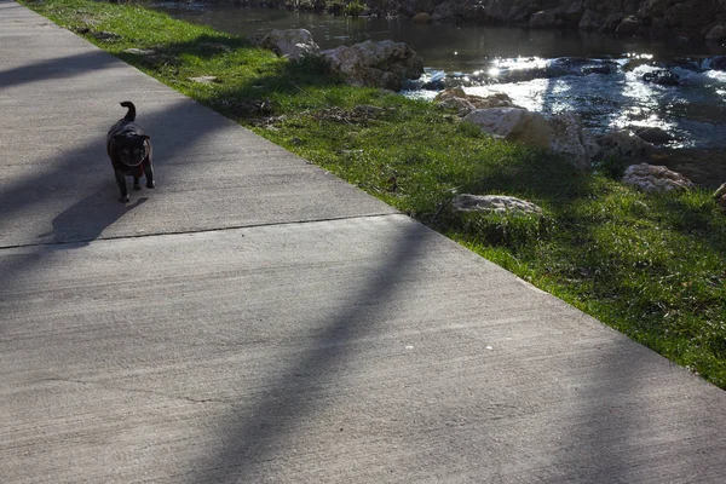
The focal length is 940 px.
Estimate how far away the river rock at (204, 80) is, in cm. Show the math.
Opposite edges: (188, 78), (216, 78)
Real size ≈ 31.8 cm
Size in the image = 216 − 188 = 28 px
Distance from the camera = focal length × real size / size in the image = 940 × 31.8 / 28 = 1067.6 cm
